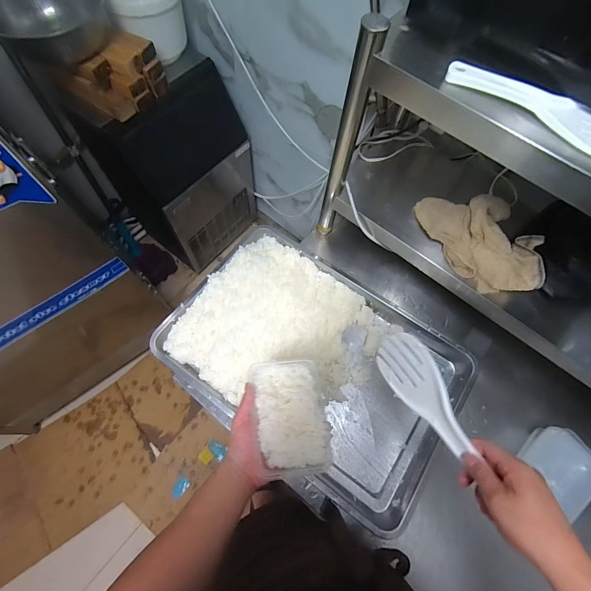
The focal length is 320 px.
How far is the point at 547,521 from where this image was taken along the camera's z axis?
0.315m

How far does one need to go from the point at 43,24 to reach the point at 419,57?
1.108m

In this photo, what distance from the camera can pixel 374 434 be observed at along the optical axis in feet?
2.113

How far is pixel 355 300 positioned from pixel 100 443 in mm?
1264

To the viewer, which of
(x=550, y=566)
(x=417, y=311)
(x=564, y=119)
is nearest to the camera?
(x=550, y=566)

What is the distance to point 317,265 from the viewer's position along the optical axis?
2.469 ft

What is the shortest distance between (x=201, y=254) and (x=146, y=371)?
0.596 m

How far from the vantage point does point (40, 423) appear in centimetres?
128.6

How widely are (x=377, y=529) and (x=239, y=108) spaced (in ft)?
4.563

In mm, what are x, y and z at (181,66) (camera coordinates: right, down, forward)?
(-417, -840, 1176)

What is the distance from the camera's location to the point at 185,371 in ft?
2.034

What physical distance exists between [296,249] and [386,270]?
0.756 ft

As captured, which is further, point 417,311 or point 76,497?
point 76,497

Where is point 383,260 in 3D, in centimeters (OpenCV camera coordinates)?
(22.0, -8.8, 80.0)

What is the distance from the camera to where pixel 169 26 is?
1040mm

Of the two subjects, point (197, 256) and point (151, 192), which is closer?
point (151, 192)

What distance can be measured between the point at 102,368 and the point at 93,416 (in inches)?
8.03

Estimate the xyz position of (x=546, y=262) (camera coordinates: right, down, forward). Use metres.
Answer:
(0.472, -0.062, 0.602)

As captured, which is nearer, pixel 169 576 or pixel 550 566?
pixel 550 566

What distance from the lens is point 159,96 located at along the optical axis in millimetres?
1025

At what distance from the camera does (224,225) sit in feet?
5.178

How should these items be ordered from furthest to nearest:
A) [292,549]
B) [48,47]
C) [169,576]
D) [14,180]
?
[48,47]
[14,180]
[292,549]
[169,576]

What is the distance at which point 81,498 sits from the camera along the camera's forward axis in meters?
1.251
